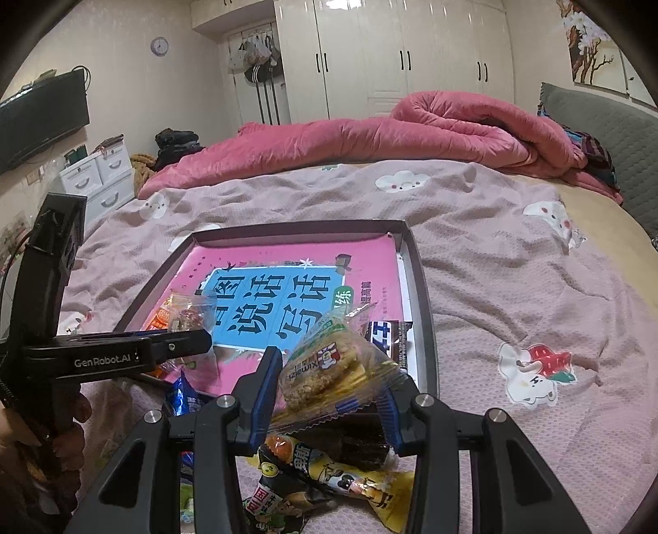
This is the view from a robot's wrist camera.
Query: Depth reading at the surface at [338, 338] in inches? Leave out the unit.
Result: 3.9
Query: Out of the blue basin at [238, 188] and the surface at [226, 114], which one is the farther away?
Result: Not in this picture
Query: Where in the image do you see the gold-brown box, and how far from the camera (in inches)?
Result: Not in the image
